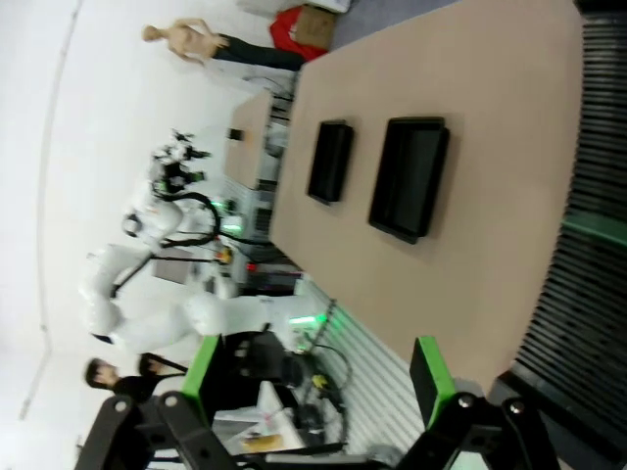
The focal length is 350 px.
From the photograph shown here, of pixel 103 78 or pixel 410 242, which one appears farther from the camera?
pixel 103 78

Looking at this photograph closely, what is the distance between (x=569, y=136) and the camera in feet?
1.00

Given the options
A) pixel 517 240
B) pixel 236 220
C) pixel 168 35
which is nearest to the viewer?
pixel 517 240

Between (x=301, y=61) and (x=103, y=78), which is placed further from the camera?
(x=301, y=61)

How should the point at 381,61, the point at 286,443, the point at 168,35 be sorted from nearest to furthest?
the point at 381,61, the point at 286,443, the point at 168,35

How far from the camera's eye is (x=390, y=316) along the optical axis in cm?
58.0

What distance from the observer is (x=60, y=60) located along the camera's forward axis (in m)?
2.24

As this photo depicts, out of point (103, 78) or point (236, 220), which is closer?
point (236, 220)

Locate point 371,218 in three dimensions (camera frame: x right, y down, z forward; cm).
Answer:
(10.0, -4.4, 60.8)

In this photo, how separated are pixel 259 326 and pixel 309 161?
0.52m

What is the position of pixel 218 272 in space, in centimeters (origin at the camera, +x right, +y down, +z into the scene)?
(-67.7, 20.4, 241.7)

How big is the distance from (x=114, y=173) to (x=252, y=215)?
1672 mm

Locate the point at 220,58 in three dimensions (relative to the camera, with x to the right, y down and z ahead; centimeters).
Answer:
(-85.1, -168.9, 280.2)

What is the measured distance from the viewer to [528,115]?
355 mm

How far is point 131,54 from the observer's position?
2578mm

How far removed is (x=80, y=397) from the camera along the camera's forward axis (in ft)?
7.84

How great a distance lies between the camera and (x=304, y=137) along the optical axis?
989 millimetres

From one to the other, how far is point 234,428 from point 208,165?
2.56 m

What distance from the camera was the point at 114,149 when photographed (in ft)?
9.00

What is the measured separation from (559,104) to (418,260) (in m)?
0.31

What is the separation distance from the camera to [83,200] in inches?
106.26

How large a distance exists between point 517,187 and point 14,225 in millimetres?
3612

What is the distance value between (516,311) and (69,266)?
3502mm
